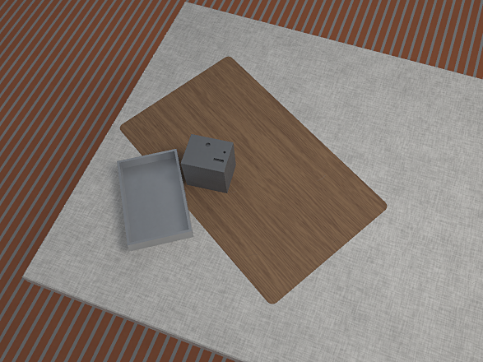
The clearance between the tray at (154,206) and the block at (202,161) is 0.5 cm.
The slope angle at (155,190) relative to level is 0 deg.
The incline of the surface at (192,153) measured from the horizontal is 0 deg.
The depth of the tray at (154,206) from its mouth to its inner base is 2.1 cm.
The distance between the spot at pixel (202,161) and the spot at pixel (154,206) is 12.3 cm.
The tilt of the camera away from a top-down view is 28 deg.
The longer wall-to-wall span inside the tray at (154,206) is 15.3 cm.
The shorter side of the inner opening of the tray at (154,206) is 9.7 cm.
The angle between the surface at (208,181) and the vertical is 0 deg.
